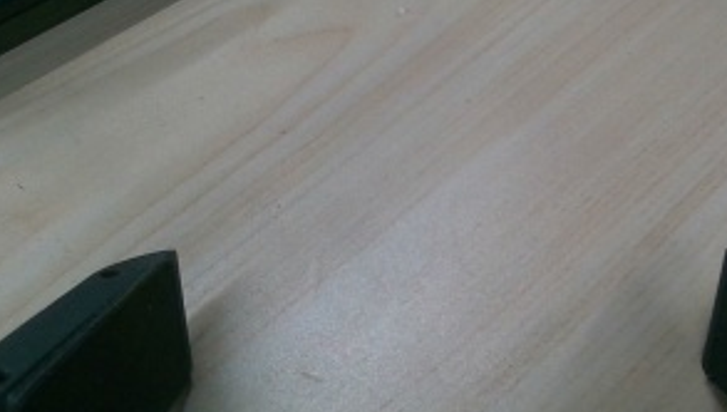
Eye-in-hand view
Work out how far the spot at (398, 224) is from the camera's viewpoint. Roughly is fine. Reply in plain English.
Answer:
The depth of the spot at (398, 224) is 12 cm.
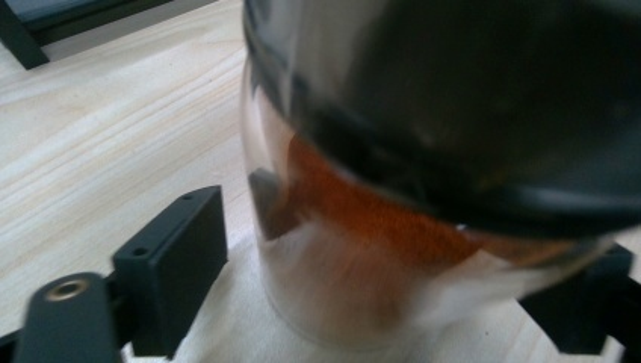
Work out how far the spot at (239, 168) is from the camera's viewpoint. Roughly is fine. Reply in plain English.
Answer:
The depth of the spot at (239, 168) is 16 cm.
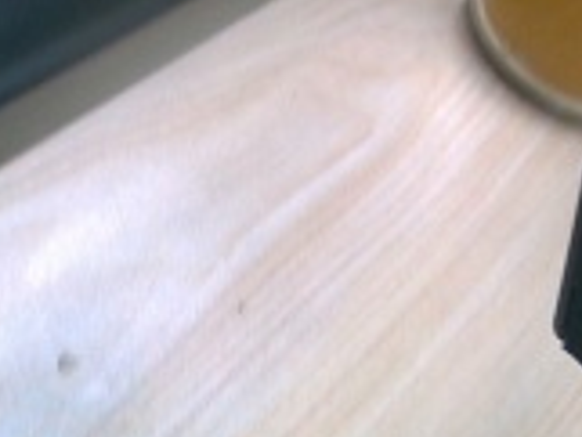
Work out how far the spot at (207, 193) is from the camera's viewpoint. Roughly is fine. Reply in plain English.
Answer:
The depth of the spot at (207, 193) is 17 cm.
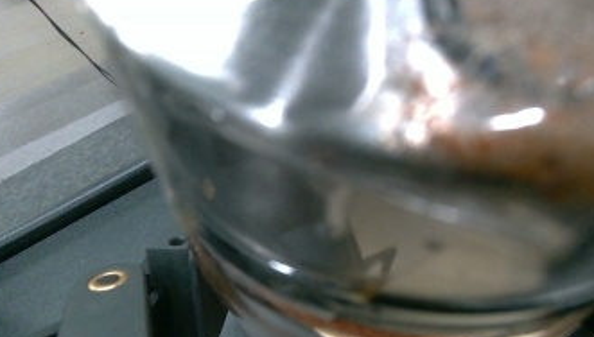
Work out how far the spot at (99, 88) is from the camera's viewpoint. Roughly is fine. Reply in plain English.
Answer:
The depth of the spot at (99, 88) is 165 cm.
